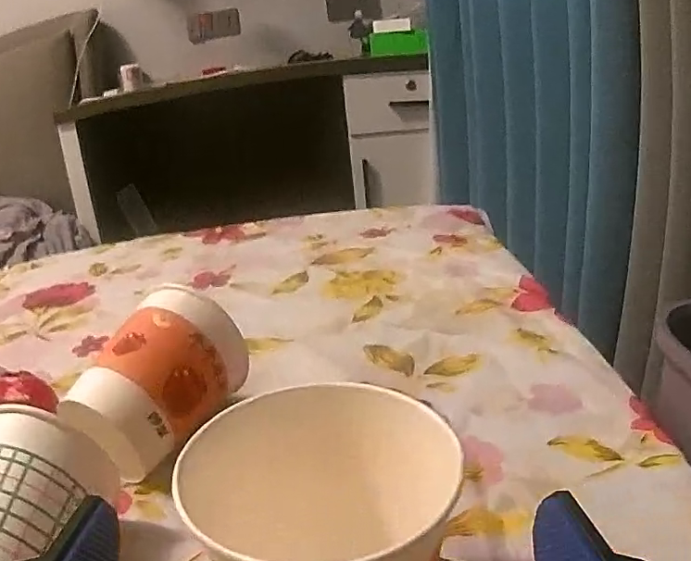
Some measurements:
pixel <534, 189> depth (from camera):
80 centimetres.
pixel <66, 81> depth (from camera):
154 centimetres.
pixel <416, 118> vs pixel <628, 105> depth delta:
88 centimetres.
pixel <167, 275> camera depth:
51 centimetres.
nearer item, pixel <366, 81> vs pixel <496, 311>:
Pixel <496, 311>.
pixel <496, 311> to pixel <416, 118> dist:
107 centimetres.
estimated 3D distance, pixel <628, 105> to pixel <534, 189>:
32 centimetres.
